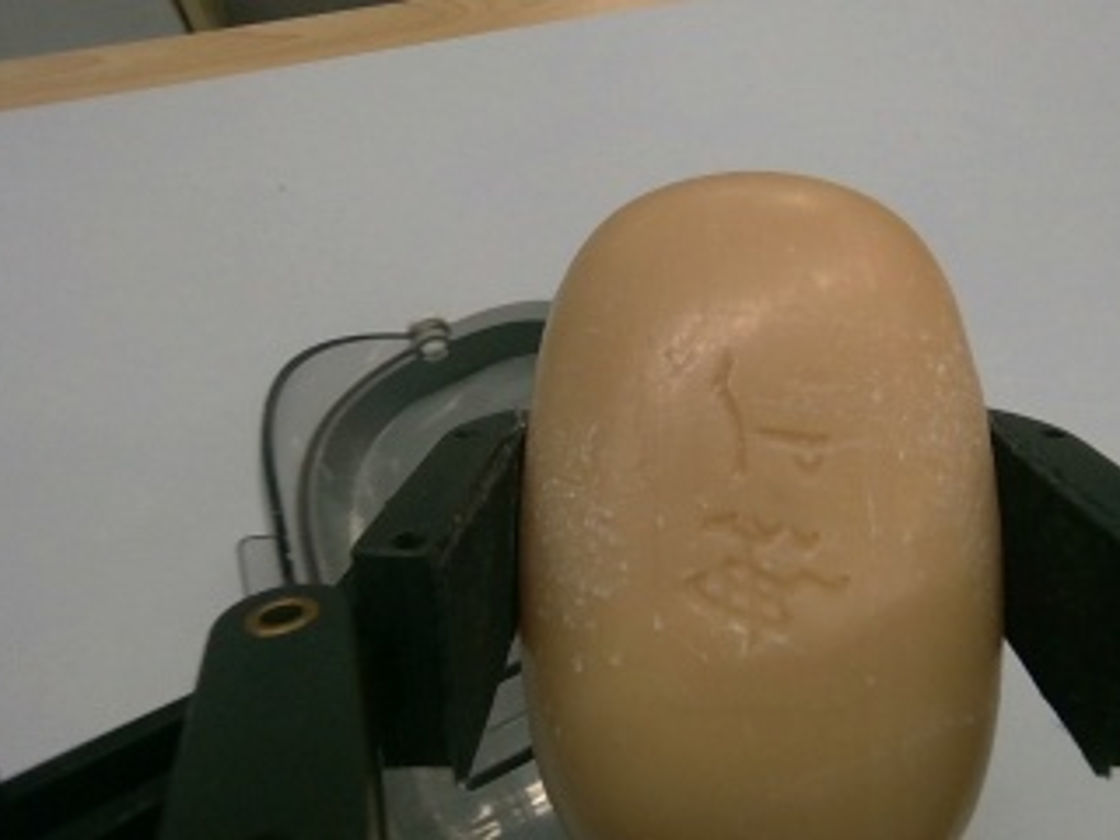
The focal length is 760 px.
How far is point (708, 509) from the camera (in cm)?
7.6
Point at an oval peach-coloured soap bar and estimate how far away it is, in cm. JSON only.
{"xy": [757, 551], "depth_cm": 7.5}
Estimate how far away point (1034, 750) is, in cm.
17.9
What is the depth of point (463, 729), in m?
0.072
